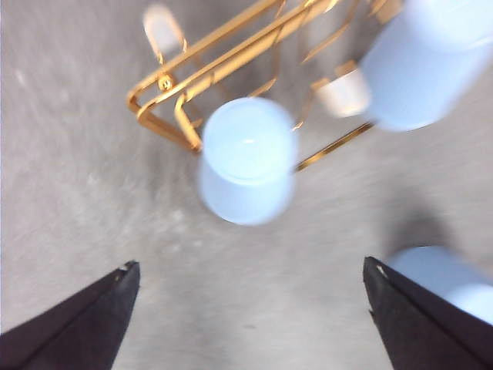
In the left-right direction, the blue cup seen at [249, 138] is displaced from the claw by 0.3 cm left.
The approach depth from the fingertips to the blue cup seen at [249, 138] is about 11.3 cm.
